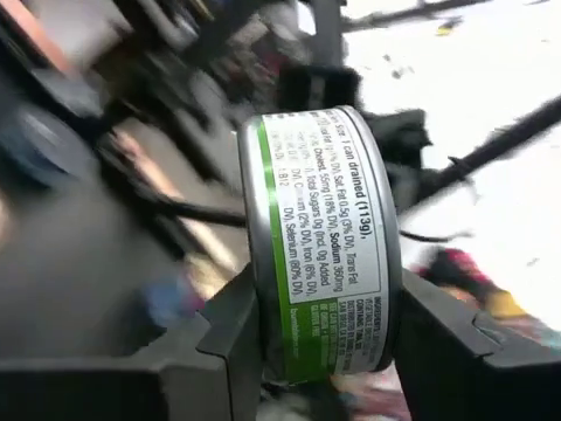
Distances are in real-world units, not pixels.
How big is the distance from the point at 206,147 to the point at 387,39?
296.3 centimetres

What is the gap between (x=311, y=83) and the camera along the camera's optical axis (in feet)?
0.937

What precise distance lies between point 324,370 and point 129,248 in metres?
0.454

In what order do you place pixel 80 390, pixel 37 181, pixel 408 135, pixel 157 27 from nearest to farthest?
1. pixel 80 390
2. pixel 408 135
3. pixel 37 181
4. pixel 157 27

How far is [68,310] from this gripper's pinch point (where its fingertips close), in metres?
0.332

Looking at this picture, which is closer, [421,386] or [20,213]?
[421,386]

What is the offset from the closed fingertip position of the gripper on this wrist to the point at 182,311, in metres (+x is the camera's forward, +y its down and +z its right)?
(0.348, 0.102, -0.131)

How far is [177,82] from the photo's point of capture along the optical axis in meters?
0.519

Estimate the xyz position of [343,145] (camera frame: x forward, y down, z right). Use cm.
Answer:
(9.7, -1.7, 1.6)

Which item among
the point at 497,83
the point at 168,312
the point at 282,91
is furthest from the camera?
the point at 497,83

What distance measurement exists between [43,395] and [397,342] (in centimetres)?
7.4

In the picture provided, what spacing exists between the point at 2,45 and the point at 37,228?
272 mm

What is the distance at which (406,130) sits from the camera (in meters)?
0.355

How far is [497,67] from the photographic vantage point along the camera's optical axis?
2.885 meters

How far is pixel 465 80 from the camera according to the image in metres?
2.982

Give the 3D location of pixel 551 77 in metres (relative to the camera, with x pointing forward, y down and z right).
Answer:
(2.691, -0.972, 1.982)

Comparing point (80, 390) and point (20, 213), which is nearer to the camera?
point (80, 390)

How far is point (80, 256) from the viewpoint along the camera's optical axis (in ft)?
1.340

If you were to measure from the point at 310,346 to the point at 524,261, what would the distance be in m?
3.139

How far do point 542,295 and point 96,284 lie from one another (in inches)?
120.08

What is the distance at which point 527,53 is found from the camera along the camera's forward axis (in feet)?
9.172

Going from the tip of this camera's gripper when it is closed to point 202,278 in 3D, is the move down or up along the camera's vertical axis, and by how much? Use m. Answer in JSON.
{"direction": "down", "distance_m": 0.066}

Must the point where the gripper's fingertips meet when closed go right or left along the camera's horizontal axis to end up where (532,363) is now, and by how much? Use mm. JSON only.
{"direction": "right", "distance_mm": 19}

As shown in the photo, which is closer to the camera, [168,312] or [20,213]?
[20,213]

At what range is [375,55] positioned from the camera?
3.301 meters

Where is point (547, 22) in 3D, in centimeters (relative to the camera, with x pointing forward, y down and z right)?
(269.8, -137.7, 196.0)

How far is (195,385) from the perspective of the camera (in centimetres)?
4.4
